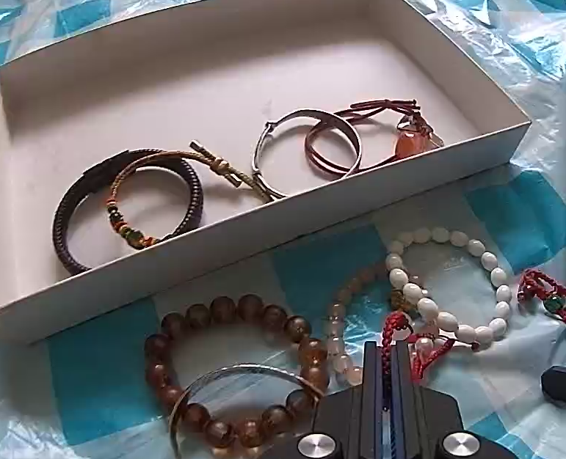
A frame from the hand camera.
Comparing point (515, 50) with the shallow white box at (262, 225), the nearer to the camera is the shallow white box at (262, 225).
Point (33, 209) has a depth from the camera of 22.4 cm.
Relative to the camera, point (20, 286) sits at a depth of 19.8 cm.
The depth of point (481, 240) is 21.9 cm.
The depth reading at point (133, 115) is 26.4 cm.
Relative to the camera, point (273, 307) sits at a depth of 19.0 cm.
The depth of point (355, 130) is 26.0 cm.
